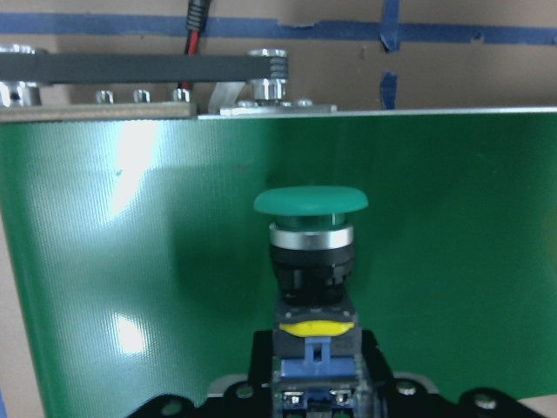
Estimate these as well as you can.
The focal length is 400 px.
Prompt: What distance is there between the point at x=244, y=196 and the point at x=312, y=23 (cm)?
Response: 11.3

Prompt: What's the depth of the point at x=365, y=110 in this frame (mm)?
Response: 233

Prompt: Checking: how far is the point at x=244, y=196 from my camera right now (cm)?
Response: 16.4

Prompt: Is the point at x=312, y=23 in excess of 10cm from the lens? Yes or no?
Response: yes

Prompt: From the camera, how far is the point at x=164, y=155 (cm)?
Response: 15.6

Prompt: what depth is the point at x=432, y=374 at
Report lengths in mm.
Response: 199

